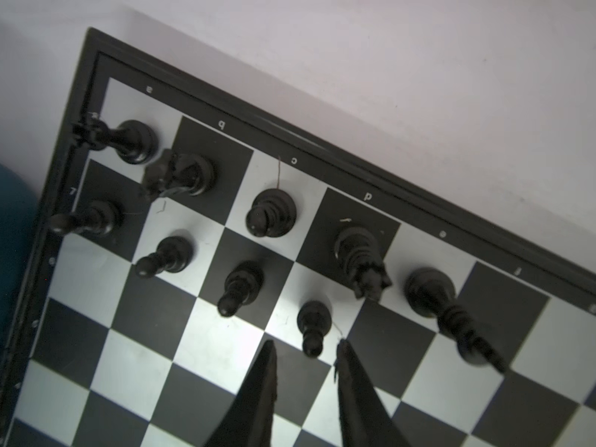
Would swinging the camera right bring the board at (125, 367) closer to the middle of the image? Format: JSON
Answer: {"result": "no"}
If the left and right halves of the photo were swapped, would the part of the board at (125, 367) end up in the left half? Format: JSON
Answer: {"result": "no"}
